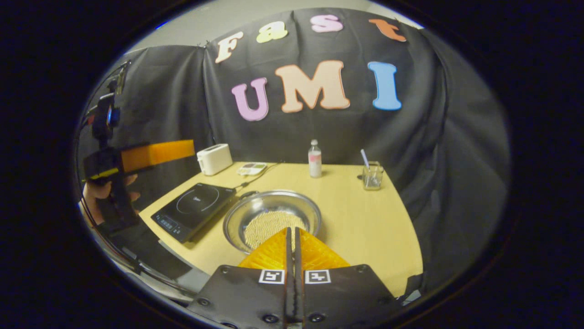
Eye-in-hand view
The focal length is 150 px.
Tell me the distance from the viewpoint to the surface at column 190, row 241. (in inches) Roughly is fine.

13

Q: distance between the surface at column 388, row 225 and the surface at column 214, row 148? (in inches) Roughly is fine.

40

distance from camera to the surface at column 307, row 220? (in inches) Roughly is fine.

17

